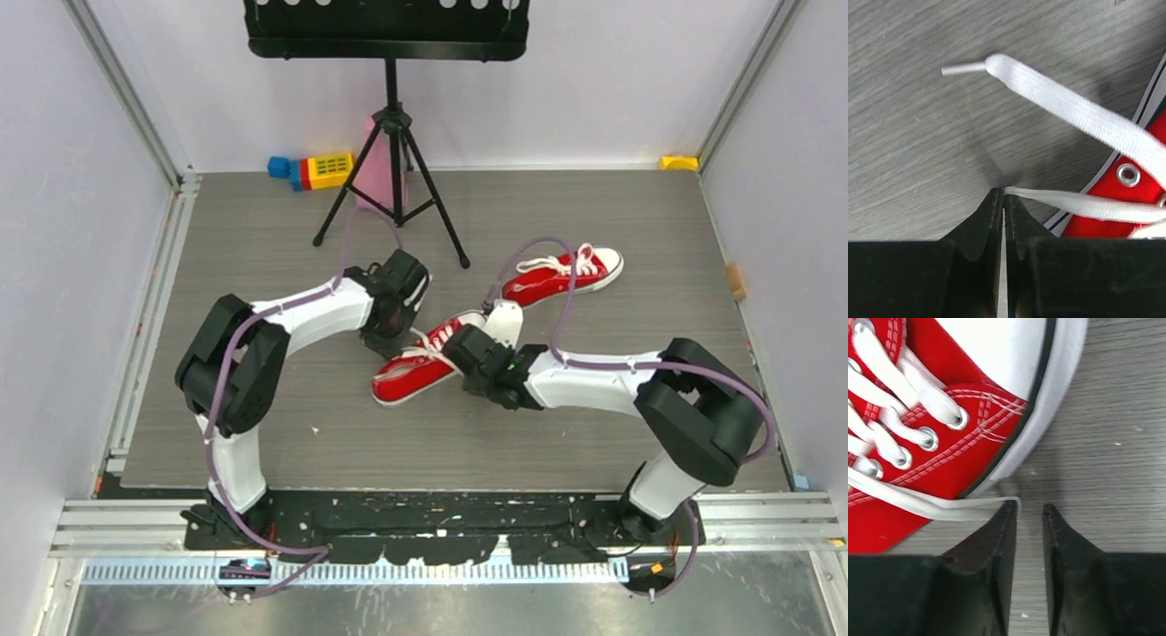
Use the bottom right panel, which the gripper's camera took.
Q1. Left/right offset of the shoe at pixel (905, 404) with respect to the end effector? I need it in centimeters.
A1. left by 4.7

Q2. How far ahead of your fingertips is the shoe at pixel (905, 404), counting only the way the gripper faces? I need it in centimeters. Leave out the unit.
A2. 1.0

